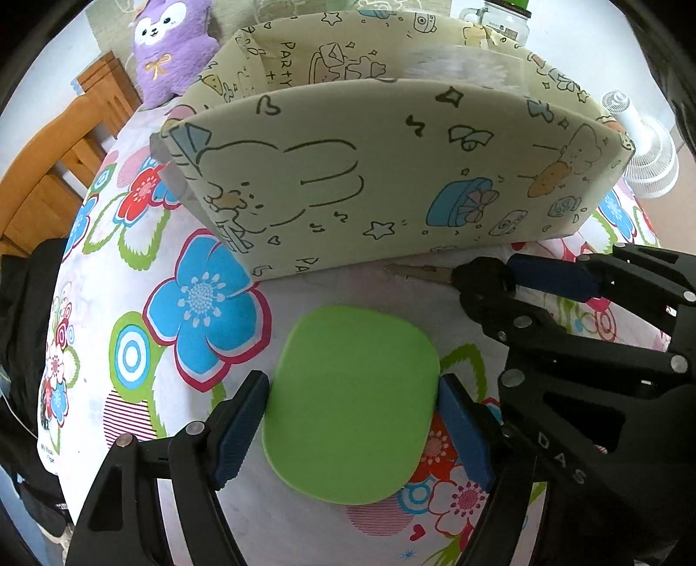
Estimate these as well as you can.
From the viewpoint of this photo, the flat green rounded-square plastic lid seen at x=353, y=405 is 107mm away.
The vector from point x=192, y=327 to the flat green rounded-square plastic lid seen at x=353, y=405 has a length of 96mm.
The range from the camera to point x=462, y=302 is 126mm.
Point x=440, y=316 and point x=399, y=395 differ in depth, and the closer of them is point x=399, y=395.
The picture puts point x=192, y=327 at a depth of 129mm.
